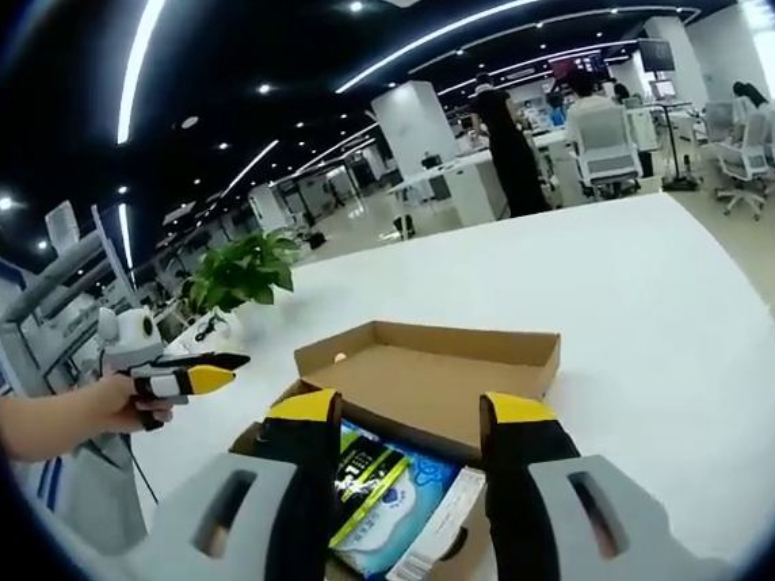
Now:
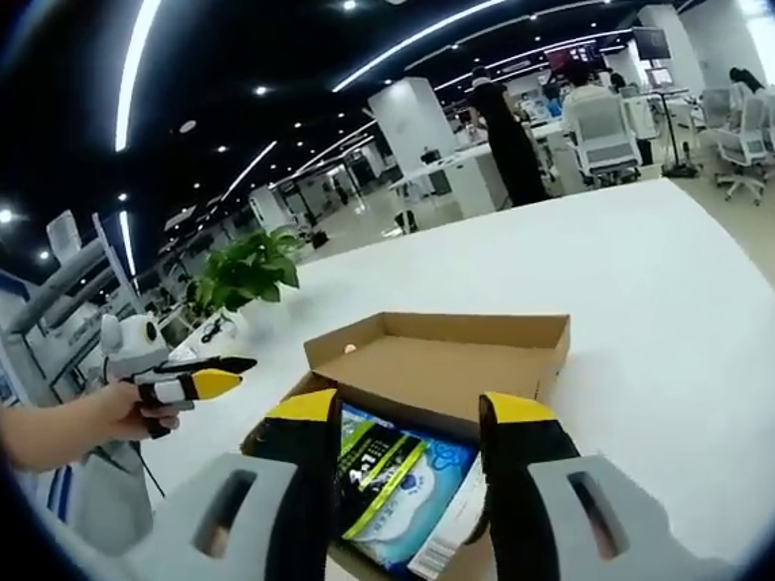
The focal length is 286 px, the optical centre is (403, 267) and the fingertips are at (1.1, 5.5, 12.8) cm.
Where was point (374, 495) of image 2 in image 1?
[356, 507]
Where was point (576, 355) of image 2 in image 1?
[565, 374]
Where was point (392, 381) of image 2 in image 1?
[380, 393]
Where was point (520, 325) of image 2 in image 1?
[511, 341]
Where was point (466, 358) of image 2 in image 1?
[455, 372]
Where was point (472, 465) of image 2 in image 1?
[453, 481]
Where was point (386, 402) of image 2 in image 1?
[372, 416]
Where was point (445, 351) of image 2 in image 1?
[434, 364]
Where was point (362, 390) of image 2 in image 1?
[349, 402]
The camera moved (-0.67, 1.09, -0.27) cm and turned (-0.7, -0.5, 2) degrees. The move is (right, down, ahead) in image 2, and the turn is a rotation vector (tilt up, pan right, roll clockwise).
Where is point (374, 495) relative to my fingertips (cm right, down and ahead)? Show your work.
Match in image 1: (356, 507)
Lens distortion: too large to triangulate
Depth by eye ≈ 17.9 cm
Right of the camera ≈ -2.4 cm
Down from the camera ≈ 18.8 cm
From the fingertips = (right, down, depth) - fingertips = (-2.4, 18.8, 17.9) - (1.1, 5.5, 12.8) = (-3.5, 13.3, 5.1) cm
Between the fingers? no
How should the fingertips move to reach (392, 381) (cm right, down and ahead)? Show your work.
Match in image 1: (380, 393)
Lens distortion: small
With the camera's turn undone = (380, 393) rotated by (0.7, 0.5, -2) degrees = (387, 389)
Disparity in y = 389 - 381 = 8 px, too small to triangulate
Depth by eye ≈ 29.8 cm
Right of the camera ≈ -1.3 cm
Down from the camera ≈ 12.5 cm
From the fingertips = (right, down, depth) - fingertips = (-1.3, 12.5, 29.8) - (1.1, 5.5, 12.8) = (-2.4, 7.0, 17.0) cm
Between the fingers? no
